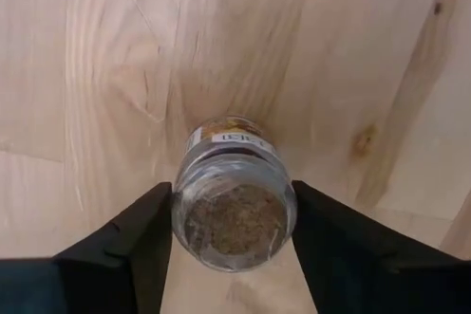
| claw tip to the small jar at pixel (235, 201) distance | 2.1 centimeters |
